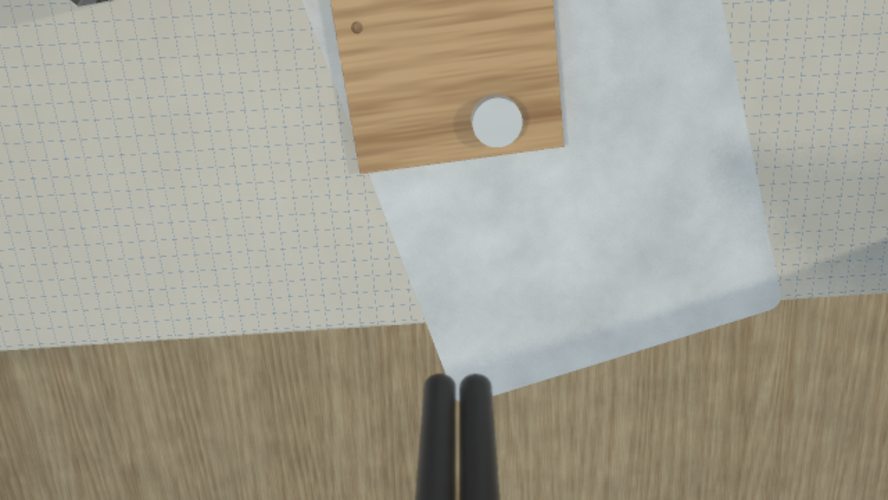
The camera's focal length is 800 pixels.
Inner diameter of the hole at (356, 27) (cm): 0.7
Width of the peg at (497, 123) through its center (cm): 2.9
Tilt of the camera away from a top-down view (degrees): 21
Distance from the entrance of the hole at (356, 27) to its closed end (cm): 0.5
